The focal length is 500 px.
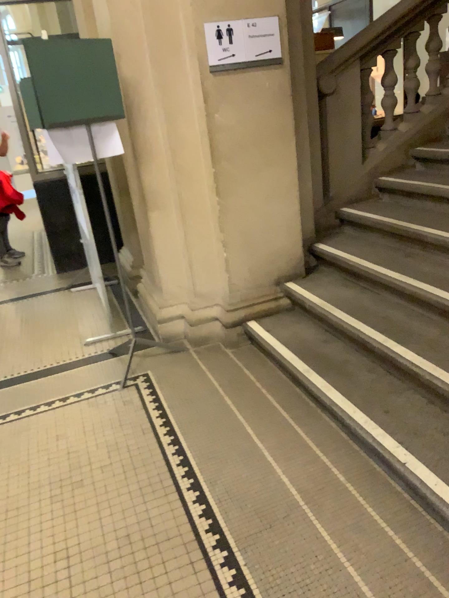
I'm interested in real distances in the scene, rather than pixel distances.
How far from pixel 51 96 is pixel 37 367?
1.66 m

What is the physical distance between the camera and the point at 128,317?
12.1 feet

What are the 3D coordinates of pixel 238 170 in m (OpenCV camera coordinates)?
(0.08, -0.73, 2.88)

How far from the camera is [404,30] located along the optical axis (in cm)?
348

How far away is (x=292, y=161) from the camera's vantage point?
3.02m

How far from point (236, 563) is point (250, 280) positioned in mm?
1772

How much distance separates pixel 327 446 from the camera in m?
2.17

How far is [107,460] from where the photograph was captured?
2.26 metres

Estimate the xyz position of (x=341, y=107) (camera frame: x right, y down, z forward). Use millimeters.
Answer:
(786, -1286, 3402)

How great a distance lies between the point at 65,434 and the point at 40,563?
0.76 m

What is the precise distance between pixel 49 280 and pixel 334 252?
298 cm

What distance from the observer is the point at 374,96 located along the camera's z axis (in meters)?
3.58

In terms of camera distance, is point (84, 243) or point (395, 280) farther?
point (84, 243)

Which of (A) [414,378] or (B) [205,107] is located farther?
(B) [205,107]

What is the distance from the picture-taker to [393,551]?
5.39 feet

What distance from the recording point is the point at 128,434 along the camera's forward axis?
7.96ft

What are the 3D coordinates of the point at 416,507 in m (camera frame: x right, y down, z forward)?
(0.68, 0.75, 1.79)

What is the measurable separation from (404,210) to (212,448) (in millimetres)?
1984

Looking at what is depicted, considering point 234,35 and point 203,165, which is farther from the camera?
point 203,165

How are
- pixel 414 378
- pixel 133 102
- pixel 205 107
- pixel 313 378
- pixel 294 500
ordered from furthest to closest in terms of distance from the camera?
pixel 133 102 → pixel 205 107 → pixel 313 378 → pixel 414 378 → pixel 294 500

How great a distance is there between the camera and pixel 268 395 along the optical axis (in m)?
2.60

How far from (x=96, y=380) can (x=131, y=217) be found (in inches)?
63.1

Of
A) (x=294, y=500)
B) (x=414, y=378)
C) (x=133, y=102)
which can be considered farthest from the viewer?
(x=133, y=102)
